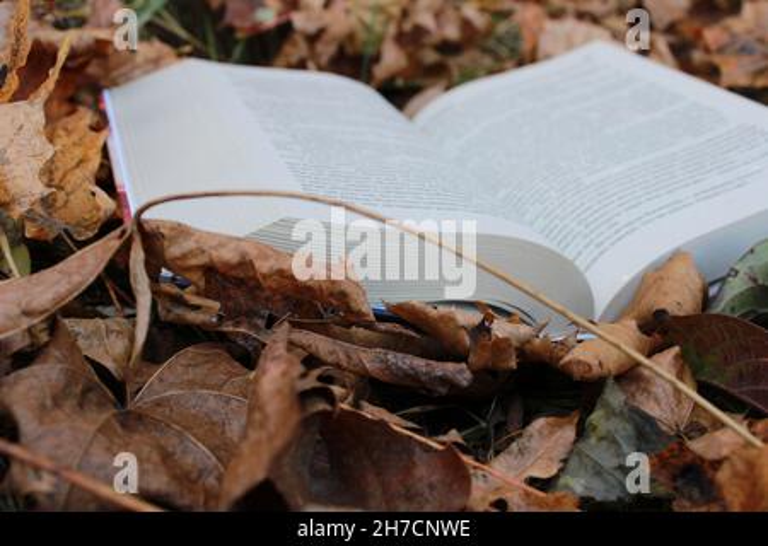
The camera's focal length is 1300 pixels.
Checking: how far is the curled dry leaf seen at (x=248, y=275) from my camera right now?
40 cm
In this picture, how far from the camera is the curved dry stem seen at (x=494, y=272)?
37 cm
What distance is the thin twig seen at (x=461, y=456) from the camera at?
34 cm
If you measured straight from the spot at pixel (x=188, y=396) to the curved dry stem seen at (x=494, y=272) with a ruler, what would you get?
9 cm
